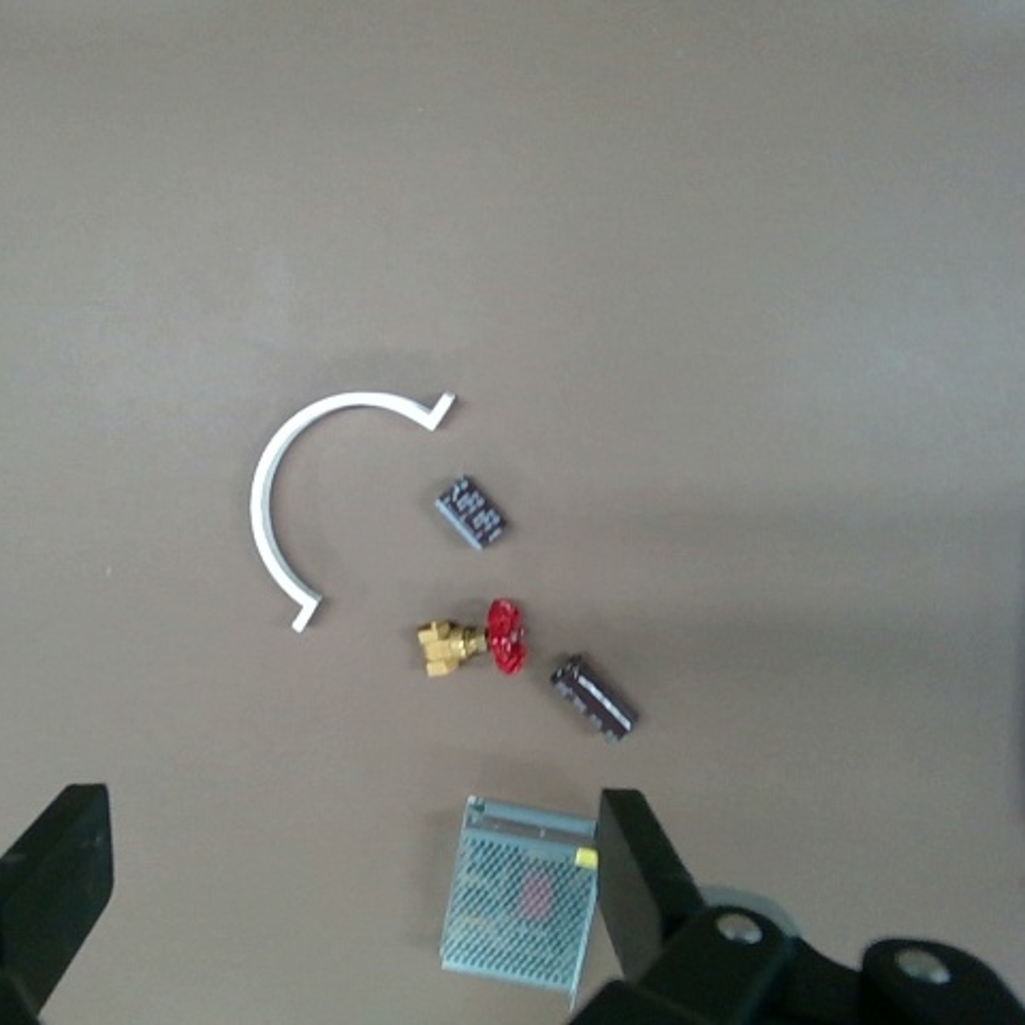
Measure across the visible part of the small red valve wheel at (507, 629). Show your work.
Physical size ~ 4.9 cm
Endpoints: (507, 601), (507, 673)
Size in the image = 673 - 601 = 72 px
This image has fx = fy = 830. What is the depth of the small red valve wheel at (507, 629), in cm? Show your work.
Depth = focal length * physical size / size in the image = 830 * 4.9 / 72 = 56.5 cm
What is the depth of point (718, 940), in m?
0.102
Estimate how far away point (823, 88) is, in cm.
54.6
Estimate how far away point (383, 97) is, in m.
0.572
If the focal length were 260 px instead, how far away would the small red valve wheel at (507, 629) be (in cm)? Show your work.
Depth = focal length * physical size / size in the image = 260 * 4.9 / 72 = 17.7 cm
